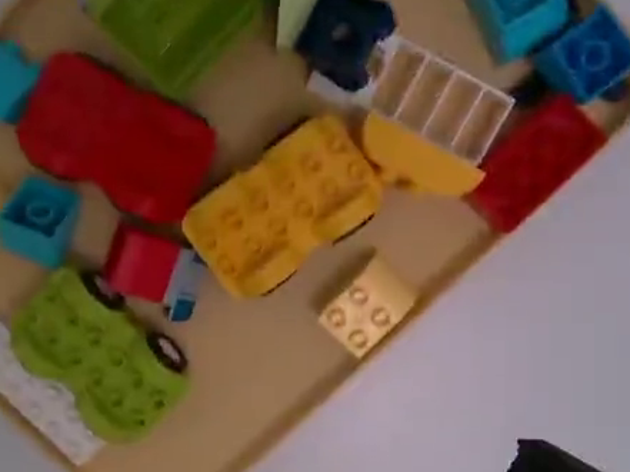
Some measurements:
Prompt: I need the width of the red block at (539,160). (Unit: cm) Answer in a sentence.
Response: The width of the red block at (539,160) is 3.8 centimeters.

Prompt: Tell me the distance between the camera and the pale yellow block at (367,306). (Unit: cm) Answer in a sentence.
Response: The pale yellow block at (367,306) lies at roughly 29.2 centimeters from the camera.

Prompt: Estimate the distance between the camera and the red block at (539,160). (Unit: cm) Answer in a sentence.
Response: The camera sees the red block at (539,160) at a depth of 27.5 centimeters.

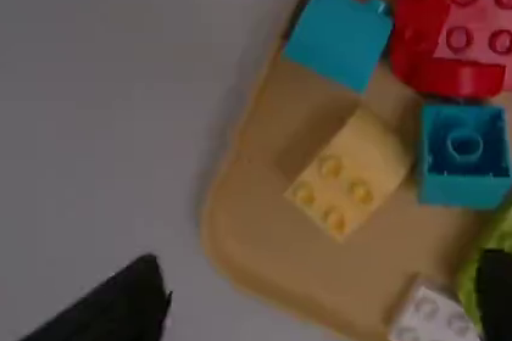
Prompt: I need the width of the yellow block at (349,175). (Unit: cm) Answer in a sentence.
Response: The width of the yellow block at (349,175) is 3.3 centimeters.

Prompt: Tell me the distance between the camera and the white block at (438,334). (Unit: cm) Answer in a sentence.
Response: The white block at (438,334) lies at roughly 21.5 centimeters from the camera.

Prompt: Estimate the distance between the camera and the yellow block at (349,175). (Unit: cm) Answer in a sentence.
Response: The camera sees the yellow block at (349,175) at a depth of 19.4 centimeters.

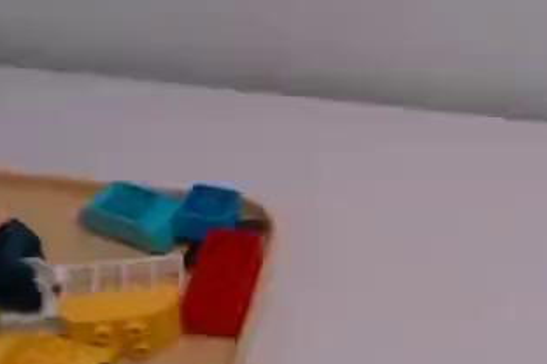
Prompt: Tell me the distance between the camera and the red block at (221,282). (Unit: cm) Answer in a sentence.
Response: The red block at (221,282) lies at roughly 38.2 centimeters from the camera.

Prompt: Estimate the distance between the camera and the yellow curved block at (121,317). (Unit: cm) Answer in a sentence.
Response: The camera sees the yellow curved block at (121,317) at a depth of 34.8 centimeters.

